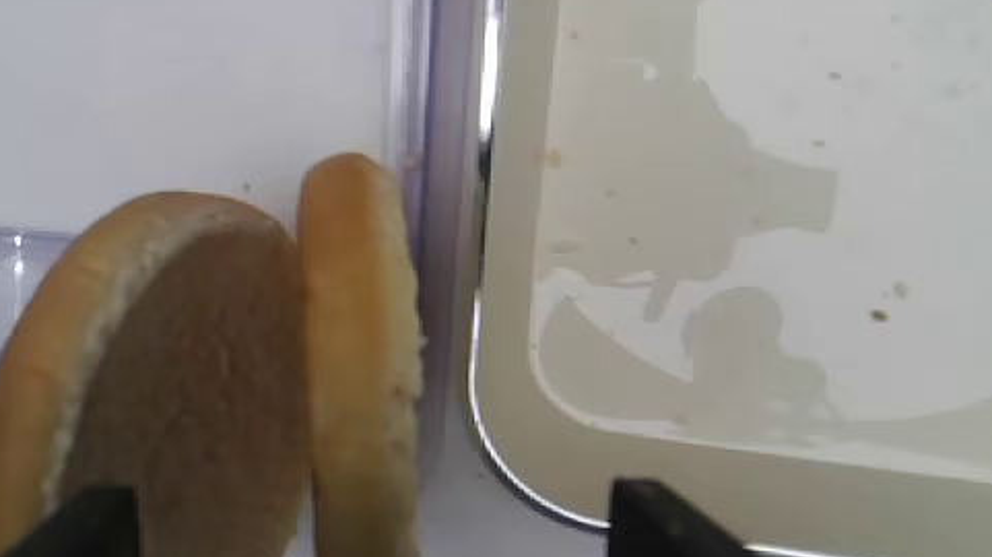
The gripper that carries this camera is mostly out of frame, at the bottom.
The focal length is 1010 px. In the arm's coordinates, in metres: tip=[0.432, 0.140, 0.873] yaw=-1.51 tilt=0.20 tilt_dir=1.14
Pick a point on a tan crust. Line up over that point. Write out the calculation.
Tan crust: pixel (366, 339)
Going straight down, the gripper lands at: (387, 512)
Error right in the image ≈ -0.005 m
Error up in the image ≈ 0.021 m
Image right, in the arm's axes = (cos(yaw), sin(yaw)) = (cos(-1.51), sin(-1.51)) = (0.061, -0.998)
Image up, in the arm's axes = (-sin(yaw), cos(yaw)) = (0.998, 0.061)
Move = error right × image right + error up × image up = -0.005 × (0.061, -0.998) + 0.021 × (0.998, 0.061) = (0.021, 0.006) m
Target = tip + move = (0.432, 0.140) + (0.021, 0.006) = (0.453, 0.146) m
Distance to move = √(0.021² + 0.006²) = 0.022 m
Lined up already (within 0.02 m)? 0.022 ≥ 0.02, so no
